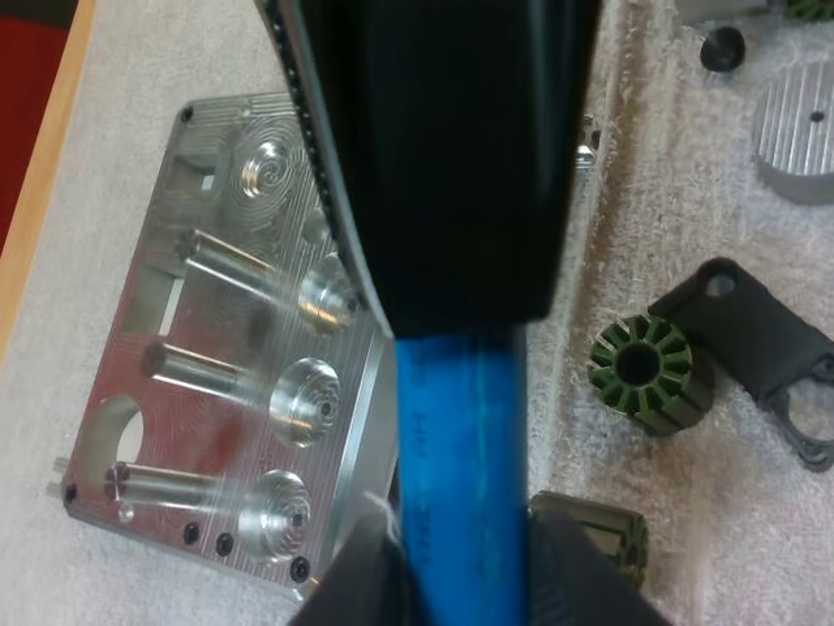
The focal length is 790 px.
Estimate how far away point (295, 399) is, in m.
0.35
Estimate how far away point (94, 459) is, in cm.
41.5
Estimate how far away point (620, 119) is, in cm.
36.9
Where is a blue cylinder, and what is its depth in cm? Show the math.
Position in the image: (463, 457)
Endpoints: (400, 478), (525, 477)
Apparent size = √((525 - 400)² + (478 - 477)²) = 125 px
Actual size ≈ 1.3 cm
Depth = focal length × actual size / apparent size = 790 × 1.3 / 125 = 8.2 cm
